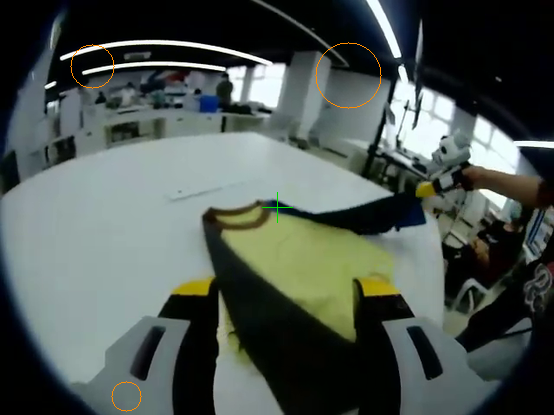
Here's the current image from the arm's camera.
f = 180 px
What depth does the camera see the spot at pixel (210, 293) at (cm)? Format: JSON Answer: {"value_cm": 8.5}
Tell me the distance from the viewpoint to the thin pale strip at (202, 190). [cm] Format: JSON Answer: {"value_cm": 40.0}
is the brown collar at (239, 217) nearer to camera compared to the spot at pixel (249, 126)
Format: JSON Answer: {"value": true}
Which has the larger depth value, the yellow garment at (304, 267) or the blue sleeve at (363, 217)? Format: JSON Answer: {"value": "blue sleeve"}
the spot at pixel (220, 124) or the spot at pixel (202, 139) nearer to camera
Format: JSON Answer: {"value": "spot at pixel (202, 139)"}
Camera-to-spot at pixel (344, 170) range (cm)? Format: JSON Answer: {"value_cm": 80.6}
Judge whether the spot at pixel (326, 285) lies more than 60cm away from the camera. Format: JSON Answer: {"value": false}
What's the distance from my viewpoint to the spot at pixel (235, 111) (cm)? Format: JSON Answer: {"value_cm": 243.7}
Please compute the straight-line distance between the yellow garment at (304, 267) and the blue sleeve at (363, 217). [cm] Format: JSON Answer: {"value_cm": 17.3}
